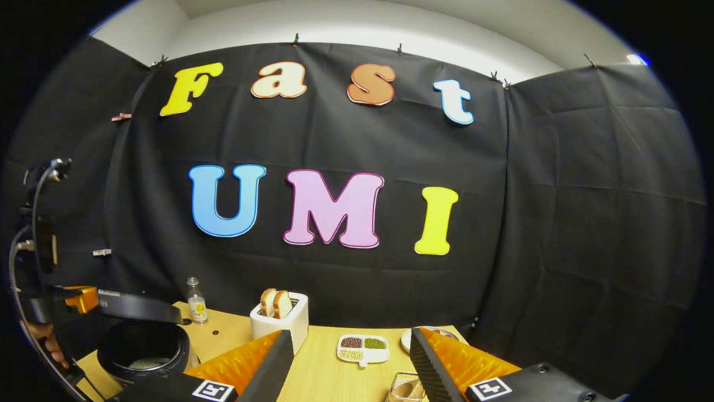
The actual distance between the yellow label seen at (x=195, y=302) and the pale wooden table seen at (x=334, y=391) is close to 0.55 m.
The camera's distance to the surface at (x=268, y=222) comes out to 0.85 m.
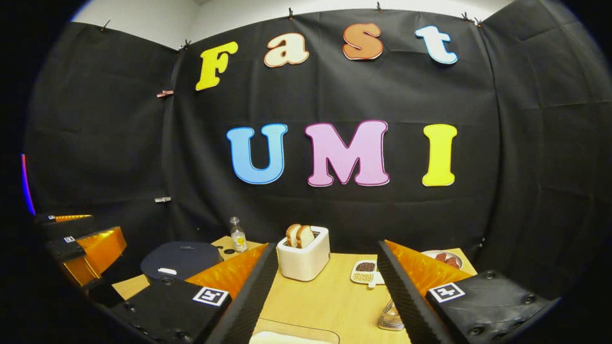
The actual distance between the small bottle seen at (x=238, y=235) and the surface at (x=370, y=70) is close to 1.03 m.
The camera's distance to the white toaster seen at (x=303, y=254) comes out to 0.60 m.
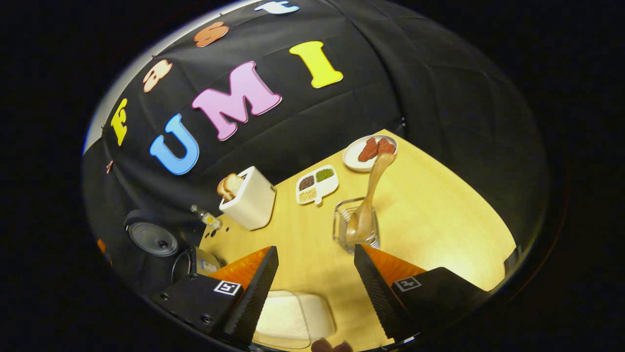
The actual distance between the small bottle seen at (x=207, y=218) and the white toaster seen at (x=248, y=198) is close to 0.37 m.
The camera's distance to the small bottle seen at (x=207, y=218) comes out to 0.62 m.
